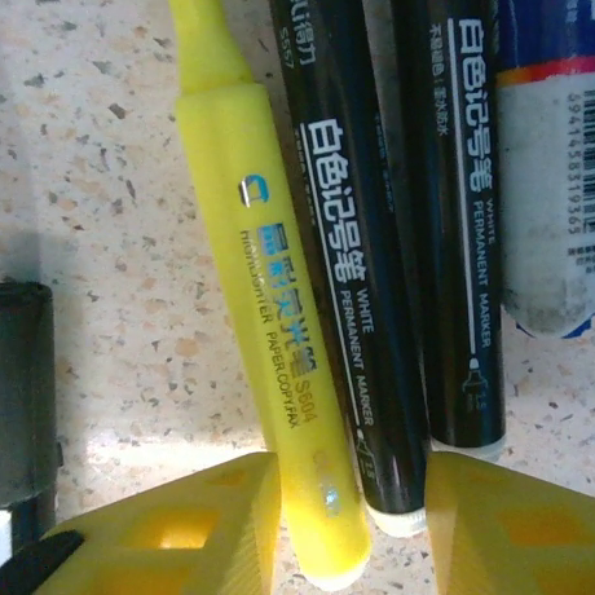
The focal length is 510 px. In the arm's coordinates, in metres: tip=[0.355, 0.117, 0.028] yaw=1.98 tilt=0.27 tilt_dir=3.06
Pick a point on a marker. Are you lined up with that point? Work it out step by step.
Marker: at (316, 7)
Spot straight below the gripper: (351, 470)
Gap right in the image ≈ -0.005 m
Gap up in the image ≈ 0.079 m
Image right, in the arm's axes = (cos(yaw), sin(yaw)) = (cos(1.98), sin(1.98)) = (-0.398, 0.917)
Image up, in the arm's axes = (-sin(yaw), cos(yaw)) = (-0.917, -0.398)
Move = gap right * image right + gap up * image up = -0.005 * (-0.398, 0.917) + 0.079 * (-0.917, -0.398) = (-0.070, -0.036) m
New position = tip + move = (0.355, 0.117) + (-0.070, -0.036) = (0.285, 0.081) m
Distance to move = sqrt((-0.070)^2 + (-0.036)^2) = 0.079 m
Lined up (within 0.02 m)? 0.079 >= 0.02, so no
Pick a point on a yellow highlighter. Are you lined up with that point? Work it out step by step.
Yellow highlighter: at (224, 113)
Spot straight below the gripper: (351, 470)
Gap right in the image ≈ -0.019 m
Gap up in the image ≈ 0.064 m
Image right, in the arm's axes = (cos(yaw), sin(yaw)) = (cos(1.98), sin(1.98)) = (-0.398, 0.917)
Image up, in the arm's axes = (-sin(yaw), cos(yaw)) = (-0.917, -0.398)
Move = gap right * image right + gap up * image up = -0.019 * (-0.398, 0.917) + 0.064 * (-0.917, -0.398) = (-0.051, -0.043) m
New position = tip + move = (0.355, 0.117) + (-0.051, -0.043) = (0.304, 0.074) m
Distance to move = sqrt((-0.051)^2 + (-0.043)^2) = 0.067 m
Lined up (within 0.02 m)? 0.067 >= 0.02, so no
